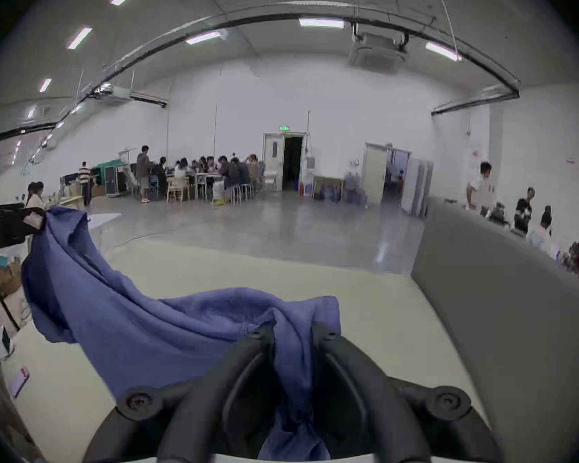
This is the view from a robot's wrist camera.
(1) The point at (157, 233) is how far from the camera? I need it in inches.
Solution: About 110.8 in.
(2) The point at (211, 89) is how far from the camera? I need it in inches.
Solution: About 241.1 in.
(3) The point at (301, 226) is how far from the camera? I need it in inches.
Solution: About 147.7 in.
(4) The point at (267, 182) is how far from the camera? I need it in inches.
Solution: About 268.5 in.
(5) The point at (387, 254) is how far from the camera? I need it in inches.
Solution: About 110.4 in.
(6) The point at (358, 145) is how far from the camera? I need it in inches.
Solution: About 246.2 in.
